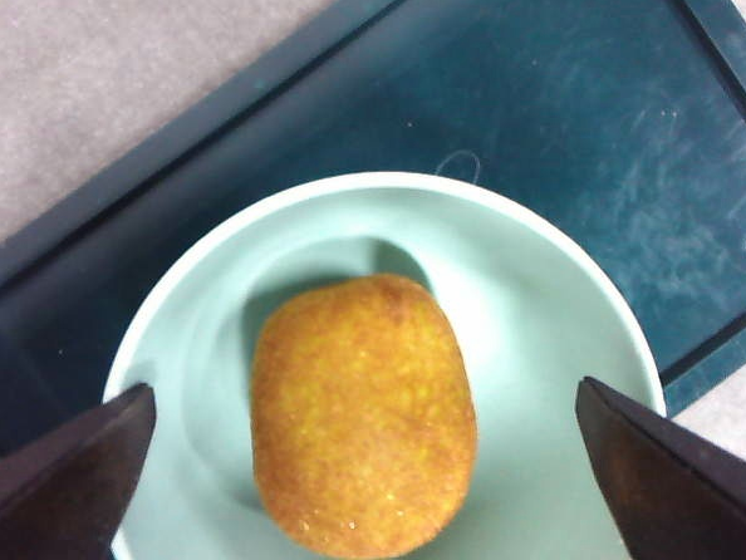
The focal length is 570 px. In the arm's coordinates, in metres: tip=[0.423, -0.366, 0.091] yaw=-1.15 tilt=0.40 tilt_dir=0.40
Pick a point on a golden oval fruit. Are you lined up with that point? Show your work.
Golden oval fruit: at (362, 416)
Where the gripper would land: (372, 389)
Offset right in the picture ≈ -0.003 m
Offset up in the picture ≈ -0.006 m
Picture right, in the arm's axes = (cos(yaw), sin(yaw)) = (cos(-1.15), sin(-1.15)) = (0.408, -0.913)
Picture up, in the arm's axes = (-sin(yaw), cos(yaw)) = (0.913, 0.408)
Move = offset right · picture right + offset up · picture up = -0.003 · (0.408, -0.913) + (-0.006) · (0.913, 0.408) = (-0.007, 0.000) m
Goal = tip + move = (0.423, -0.366) + (-0.007, 0.000) = (0.416, -0.366) m
Distance to move = √((-0.007)² + 0.000²) = 0.007 m
Lined up (within 0.02 m)? 0.007 < 0.02, so yes
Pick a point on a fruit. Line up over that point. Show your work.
Fruit: at (362, 388)
Where the gripper would land: (372, 389)
Offset right in the picture ≈ -0.002 m
Offset up in the picture ≈ 0.000 m
Picture right, in the arm's axes = (cos(yaw), sin(yaw)) = (cos(-1.15), sin(-1.15)) = (0.408, -0.913)
Picture up, in the arm's axes = (-sin(yaw), cos(yaw)) = (0.913, 0.408)
Move = offset right · picture right + offset up · picture up = -0.002 · (0.408, -0.913) + 0.000 · (0.913, 0.408) = (-0.001, 0.002) m
Goal = tip + move = (0.423, -0.366) + (-0.001, 0.002) = (0.422, -0.364) m
Distance to move = √((-0.001)² + 0.002²) = 0.002 m
Lined up before the move (within 0.02 m)? 0.002 < 0.02, so yes
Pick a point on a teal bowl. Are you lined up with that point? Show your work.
Teal bowl: at (535, 298)
Where the gripper would land: (372, 389)
Offset right in the picture ≈ 0.045 m
Offset up in the picture ≈ 0.020 m
Picture right, in the arm's axes = (cos(yaw), sin(yaw)) = (cos(-1.15), sin(-1.15)) = (0.408, -0.913)
Picture up, in the arm's axes = (-sin(yaw), cos(yaw)) = (0.913, 0.408)
Move = offset right · picture right + offset up · picture up = 0.045 · (0.408, -0.913) + 0.020 · (0.913, 0.408) = (0.037, -0.033) m
Goal = tip + move = (0.423, -0.366) + (0.037, -0.033) = (0.460, -0.399) m
Distance to move = √(0.037² + (-0.033)²) = 0.050 m
Lined up (within 0.02 m)? 0.050 ≥ 0.02, so no
